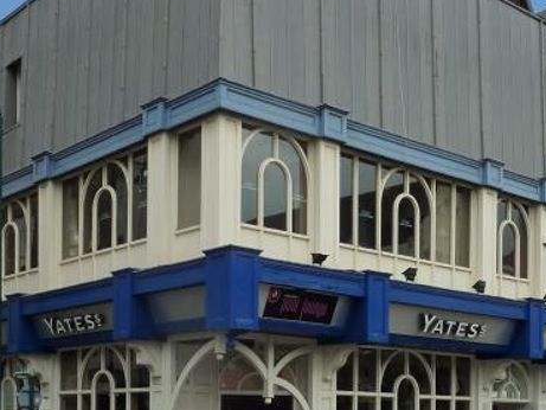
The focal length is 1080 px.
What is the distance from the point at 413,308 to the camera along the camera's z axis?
71.7ft

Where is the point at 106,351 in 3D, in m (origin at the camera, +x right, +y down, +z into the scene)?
(-3.52, 3.09, 22.65)

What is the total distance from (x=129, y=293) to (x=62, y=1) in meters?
8.11

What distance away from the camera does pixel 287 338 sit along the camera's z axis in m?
20.4

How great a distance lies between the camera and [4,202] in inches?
1060

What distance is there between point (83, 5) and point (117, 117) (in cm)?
333

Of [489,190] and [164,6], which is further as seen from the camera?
[489,190]

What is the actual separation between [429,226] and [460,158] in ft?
5.49

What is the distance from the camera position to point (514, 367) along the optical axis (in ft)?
86.7

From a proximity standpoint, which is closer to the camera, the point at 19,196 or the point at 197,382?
the point at 197,382

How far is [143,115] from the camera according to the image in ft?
68.5

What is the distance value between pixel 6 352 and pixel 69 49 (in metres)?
7.43

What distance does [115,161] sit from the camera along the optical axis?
882 inches

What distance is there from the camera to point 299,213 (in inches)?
812

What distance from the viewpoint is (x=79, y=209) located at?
23740 millimetres

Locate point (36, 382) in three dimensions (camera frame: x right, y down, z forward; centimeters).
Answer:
(-533, 399, 2407)

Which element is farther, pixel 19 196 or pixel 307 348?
pixel 19 196

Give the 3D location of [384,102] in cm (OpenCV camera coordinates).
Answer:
(227, -209, 2227)

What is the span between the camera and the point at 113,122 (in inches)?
877

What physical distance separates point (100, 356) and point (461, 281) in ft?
26.5

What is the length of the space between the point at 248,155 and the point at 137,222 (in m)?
2.95
